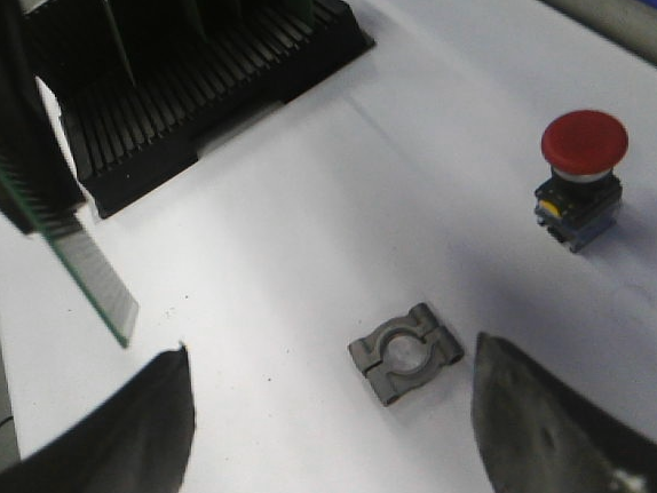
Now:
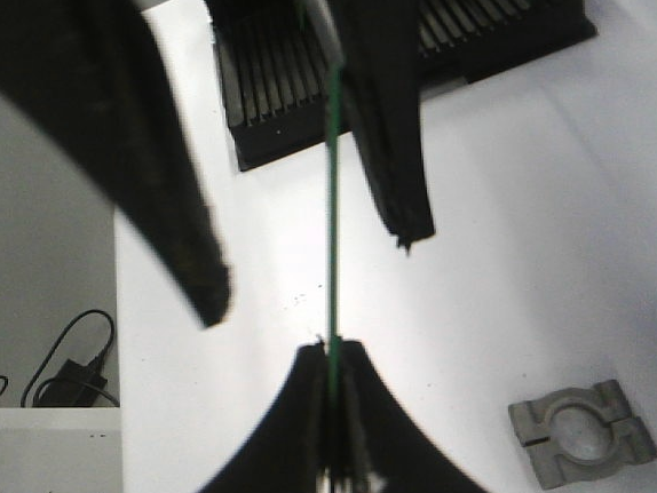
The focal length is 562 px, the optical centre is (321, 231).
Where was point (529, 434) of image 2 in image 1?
[365, 363]
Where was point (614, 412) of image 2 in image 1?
[424, 327]
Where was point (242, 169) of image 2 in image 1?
[103, 217]
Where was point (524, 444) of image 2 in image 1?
[364, 373]
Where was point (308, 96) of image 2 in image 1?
[147, 139]
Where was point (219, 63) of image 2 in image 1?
[66, 131]
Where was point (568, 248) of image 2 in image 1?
[379, 214]
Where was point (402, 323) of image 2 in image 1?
[259, 308]
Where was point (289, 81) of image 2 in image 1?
[128, 131]
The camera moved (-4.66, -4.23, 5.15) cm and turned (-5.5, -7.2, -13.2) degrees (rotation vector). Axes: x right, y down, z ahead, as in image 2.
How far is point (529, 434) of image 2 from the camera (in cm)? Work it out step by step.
Same point in image 1: (365, 363)
Lens distortion: small
Without the rotation = (365, 363) rotated by (5.5, 7.2, 13.2) degrees = (410, 324)
Shift in x = 410 - 529 = -119 px
Pixels from centre = 410 - 321 = 89 px
Depth = (focal length * move right - pixels from centre * move ahead) / shift = (562 * (-4.66) - 89 * 5.15) / (-119) = (-2618.92 - 458.35) / (-119) = -3077.27 / (-119) = 25.9 cm
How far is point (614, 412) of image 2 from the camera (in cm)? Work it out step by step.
Same point in image 1: (424, 327)
Lens distortion: small
Without the rotation = (424, 327) rotated by (5.5, 7.2, 13.2) degrees = (477, 304)
Shift in x = 477 - 614 = -137 px
Pixels from centre = 477 - 321 = 156 px
Depth = (focal length * move right - pixels from centre * move ahead) / shift = (562 * (-4.66) - 156 * 5.15) / (-137) = (-2618.92 - 803.4) / (-137) = -3422.32 / (-137) = 25.0 cm
